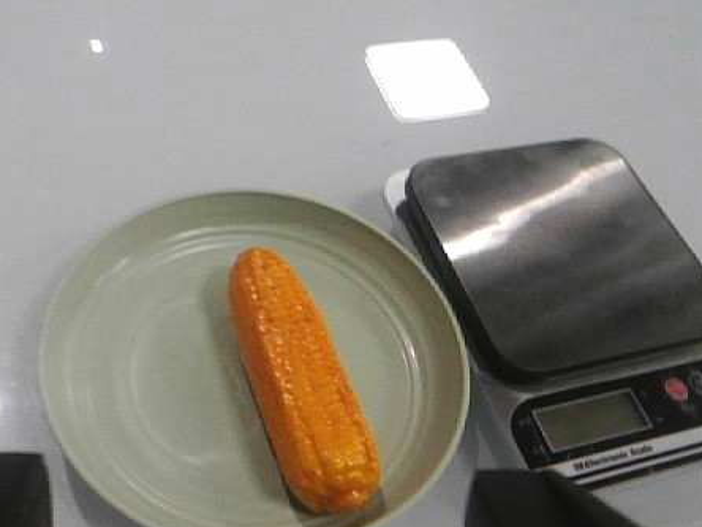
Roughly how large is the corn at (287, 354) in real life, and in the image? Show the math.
Physical span: about 13.2 cm
Edge pixels: (247, 250), (349, 512)
Apparent span = sqrt((349 - 247)^2 + (512 - 250)^2) = 281 px
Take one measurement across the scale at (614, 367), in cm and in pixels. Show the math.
Physical span: about 18.9 cm
Edge pixels: (515, 148), (655, 468)
Apparent span = sqrt((655 - 515)^2 + (468 - 148)^2) = 349 px
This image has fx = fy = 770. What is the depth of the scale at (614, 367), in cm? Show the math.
Distance = focal length * physical span / apparent span = 770 * 18.9 / 349 = 41.7 cm
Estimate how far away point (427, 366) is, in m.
0.378
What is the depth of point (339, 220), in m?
0.410
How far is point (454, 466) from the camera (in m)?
0.370
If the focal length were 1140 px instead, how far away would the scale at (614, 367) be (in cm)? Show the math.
Distance = focal length * physical span / apparent span = 1140 * 18.9 / 349 = 61.7 cm
